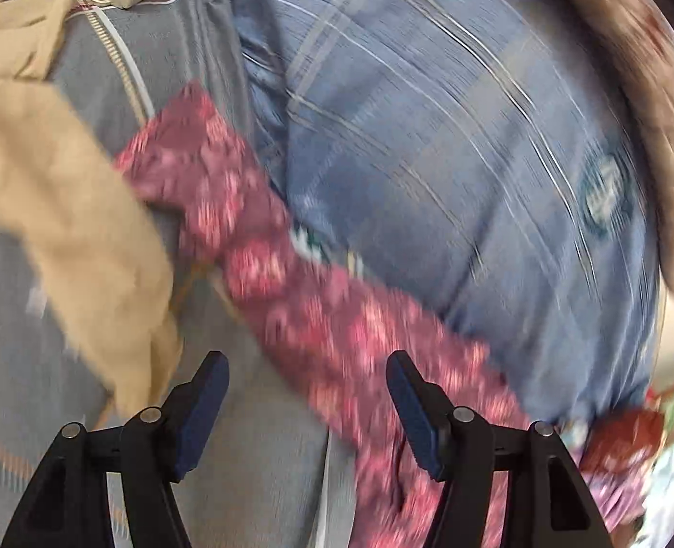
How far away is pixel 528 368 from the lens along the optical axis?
436mm

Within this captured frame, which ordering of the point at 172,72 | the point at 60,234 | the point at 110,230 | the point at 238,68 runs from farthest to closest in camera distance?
the point at 238,68 → the point at 172,72 → the point at 110,230 → the point at 60,234

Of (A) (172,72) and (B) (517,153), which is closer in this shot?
(A) (172,72)

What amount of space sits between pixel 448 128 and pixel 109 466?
1.105 ft

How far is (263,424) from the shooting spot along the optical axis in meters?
0.19

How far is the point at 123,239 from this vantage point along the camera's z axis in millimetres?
120

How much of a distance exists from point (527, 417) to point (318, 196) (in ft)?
1.67

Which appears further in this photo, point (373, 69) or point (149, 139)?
point (373, 69)

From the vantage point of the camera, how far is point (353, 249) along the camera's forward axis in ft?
1.12

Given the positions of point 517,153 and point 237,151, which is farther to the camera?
point 517,153

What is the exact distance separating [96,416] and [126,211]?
11.5 centimetres

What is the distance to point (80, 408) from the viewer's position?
97 mm

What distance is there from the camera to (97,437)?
5.4 centimetres

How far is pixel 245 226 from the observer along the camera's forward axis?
201 mm

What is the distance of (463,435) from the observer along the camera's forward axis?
0.212 feet

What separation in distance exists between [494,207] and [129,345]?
1.171ft

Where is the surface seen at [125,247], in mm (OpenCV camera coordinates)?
(-107, -14, 122)

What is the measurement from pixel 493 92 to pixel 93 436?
377 mm

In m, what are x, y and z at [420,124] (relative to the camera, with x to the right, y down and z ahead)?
(0.084, -0.145, 0.255)

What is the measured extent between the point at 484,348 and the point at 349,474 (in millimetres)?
293

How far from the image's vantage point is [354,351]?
251mm

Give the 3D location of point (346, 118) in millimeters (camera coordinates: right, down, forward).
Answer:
(11, -146, 251)

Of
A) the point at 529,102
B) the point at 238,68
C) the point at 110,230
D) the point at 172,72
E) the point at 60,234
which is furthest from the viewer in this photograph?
the point at 529,102
